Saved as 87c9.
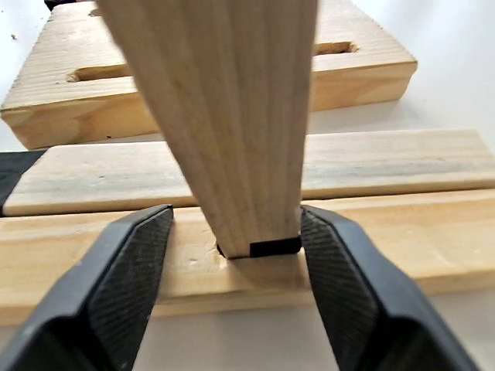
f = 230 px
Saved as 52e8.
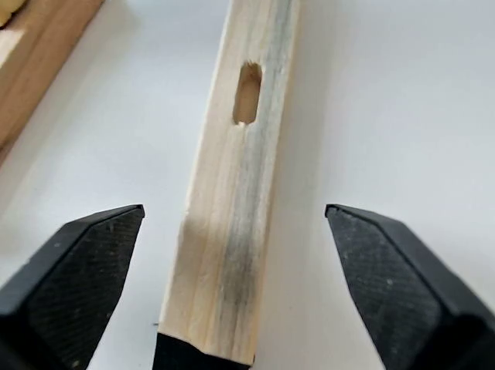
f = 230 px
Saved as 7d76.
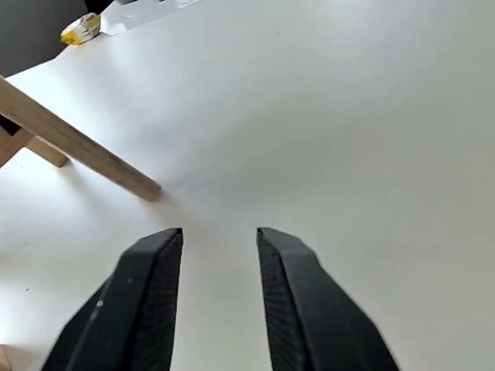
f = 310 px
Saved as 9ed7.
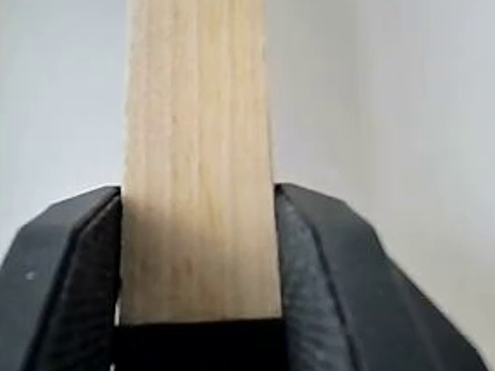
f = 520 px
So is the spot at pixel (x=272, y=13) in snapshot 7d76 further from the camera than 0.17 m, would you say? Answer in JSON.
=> {"result": true}
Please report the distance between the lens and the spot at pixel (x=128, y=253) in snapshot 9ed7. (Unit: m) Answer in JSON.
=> {"result_m": 0.091}
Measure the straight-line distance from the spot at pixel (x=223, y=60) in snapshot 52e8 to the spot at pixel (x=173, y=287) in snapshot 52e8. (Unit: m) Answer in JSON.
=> {"result_m": 0.114}
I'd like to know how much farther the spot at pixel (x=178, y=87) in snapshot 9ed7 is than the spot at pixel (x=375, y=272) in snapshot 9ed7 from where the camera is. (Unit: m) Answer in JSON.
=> {"result_m": 0.034}
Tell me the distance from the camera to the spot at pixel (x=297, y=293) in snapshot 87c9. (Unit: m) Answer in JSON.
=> {"result_m": 0.083}
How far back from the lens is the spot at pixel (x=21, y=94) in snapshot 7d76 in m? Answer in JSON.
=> {"result_m": 0.177}
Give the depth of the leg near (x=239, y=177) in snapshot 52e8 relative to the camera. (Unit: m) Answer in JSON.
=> {"result_m": 0.106}
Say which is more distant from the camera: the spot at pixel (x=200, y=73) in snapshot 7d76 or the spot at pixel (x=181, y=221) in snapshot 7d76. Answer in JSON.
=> {"result": "spot at pixel (x=200, y=73) in snapshot 7d76"}
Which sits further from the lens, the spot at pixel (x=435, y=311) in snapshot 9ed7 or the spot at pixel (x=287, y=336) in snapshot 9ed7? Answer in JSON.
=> {"result": "spot at pixel (x=287, y=336) in snapshot 9ed7"}
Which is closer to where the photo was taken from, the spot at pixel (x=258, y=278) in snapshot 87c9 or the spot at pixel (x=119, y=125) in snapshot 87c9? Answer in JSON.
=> {"result": "spot at pixel (x=258, y=278) in snapshot 87c9"}
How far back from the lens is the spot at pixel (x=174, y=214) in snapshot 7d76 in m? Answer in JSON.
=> {"result_m": 0.234}
